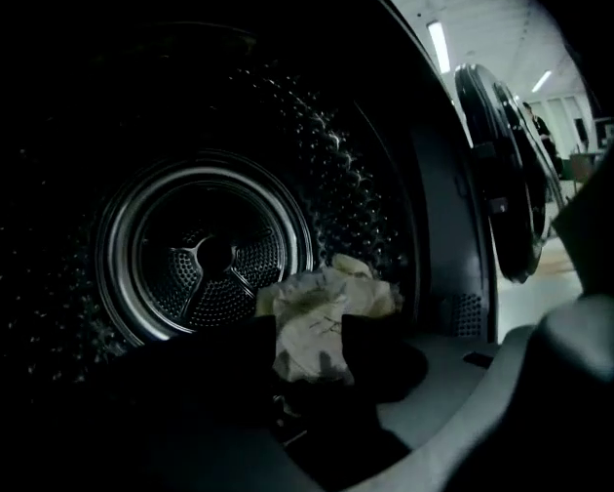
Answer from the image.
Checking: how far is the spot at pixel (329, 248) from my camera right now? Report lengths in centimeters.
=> 44.4 centimeters
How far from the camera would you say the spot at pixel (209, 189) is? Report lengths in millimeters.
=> 348 millimeters
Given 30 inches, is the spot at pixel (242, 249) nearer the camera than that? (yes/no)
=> yes
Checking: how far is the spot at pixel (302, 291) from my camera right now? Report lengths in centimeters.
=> 29.8 centimeters
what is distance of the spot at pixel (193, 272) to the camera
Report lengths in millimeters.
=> 310 millimeters
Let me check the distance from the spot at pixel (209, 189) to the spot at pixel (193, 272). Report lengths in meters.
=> 0.225 meters
